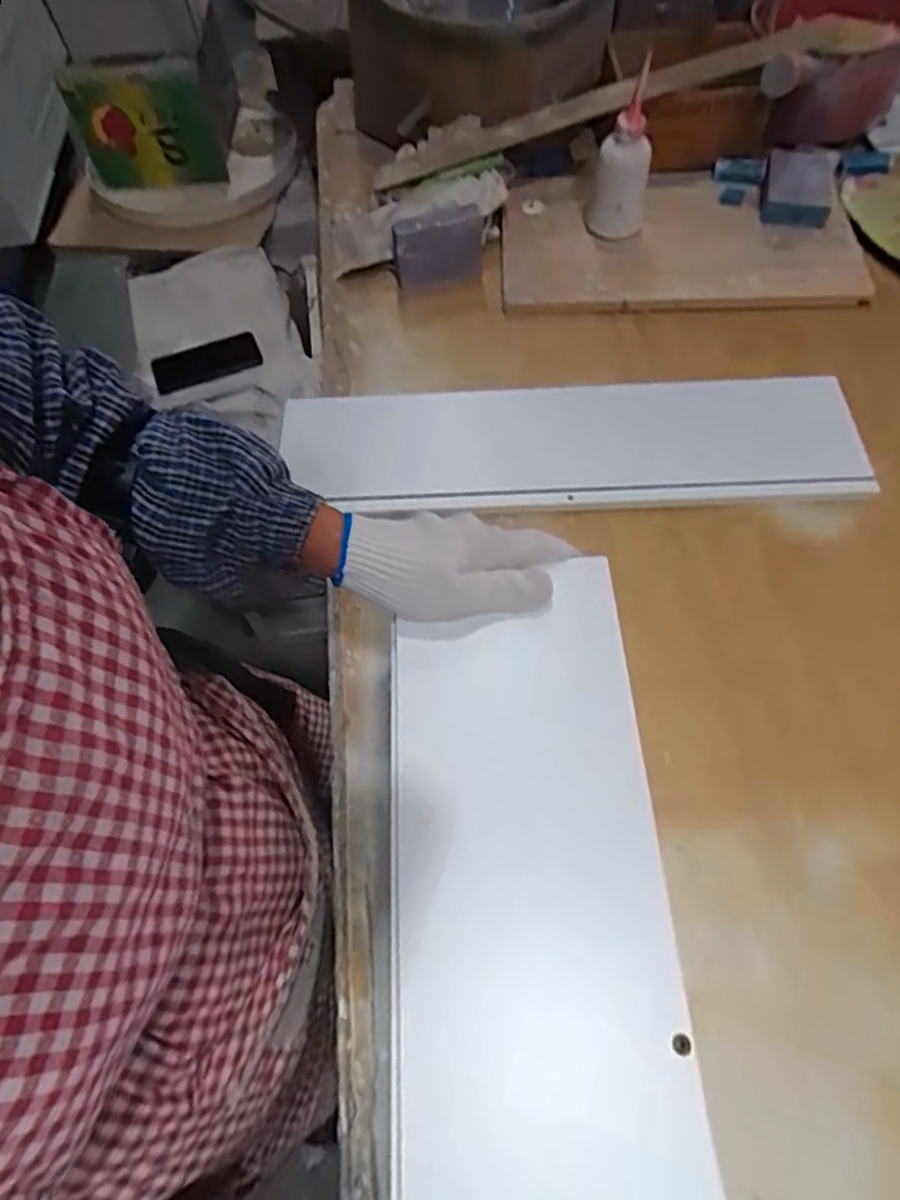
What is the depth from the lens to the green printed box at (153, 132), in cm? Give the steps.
Opposite edges: (70, 123), (218, 124)
Real size across the view ≈ 27.1 cm
Size in pixels = √((218 - 70)² + (124 - 123)²) = 148 px
Focal length ≈ 660 px
Depth = focal length · real size / size in pixels = 660 · 27.1 / 148 = 120.9 cm
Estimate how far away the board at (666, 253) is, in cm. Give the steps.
Opposite edges: (502, 248), (858, 243)
Real size across the view ≈ 41.1 cm
Size in pixels = √((858 - 502)² + (248 - 243)²) = 356 px
Depth = focal length · real size / size in pixels = 660 · 41.1 / 356 = 76.2 cm
